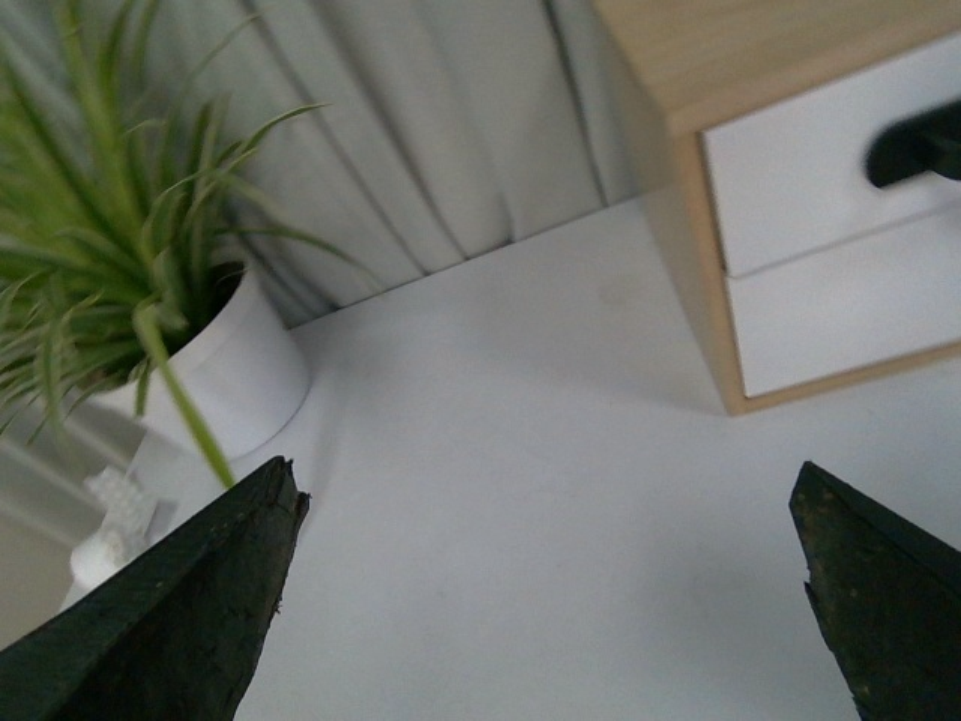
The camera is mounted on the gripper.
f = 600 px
Query: In the direction the gripper is pointing, how far off is the handle located at <922, 143>?
(A) 18.2 cm
(B) 11.6 cm
Result: (A) 18.2 cm
Query: In which direction and by how much should the end effector translate sideways to align with the drawer located at <796, 196>?
(A) 13.5 cm left
(B) 13.5 cm right
Result: (B) 13.5 cm right
Query: Horizontal and vertical move so the jaws point at the handle located at <922, 143>?
(A) 17.5 cm left; 2.7 cm up
(B) 17.5 cm right; 2.7 cm down
(C) 17.5 cm left; 2.7 cm down
(D) 17.5 cm right; 2.7 cm up
Result: (D) 17.5 cm right; 2.7 cm up
Query: What is the vertical displacement of the drawer located at <796, 196> from the gripper axis in the gripper frame?
Result: 0.2 cm up
Query: How far in front of the end effector tip, along its axis, is the drawer located at <796, 196>?
(A) 27.9 cm
(B) 19.6 cm
Result: (B) 19.6 cm
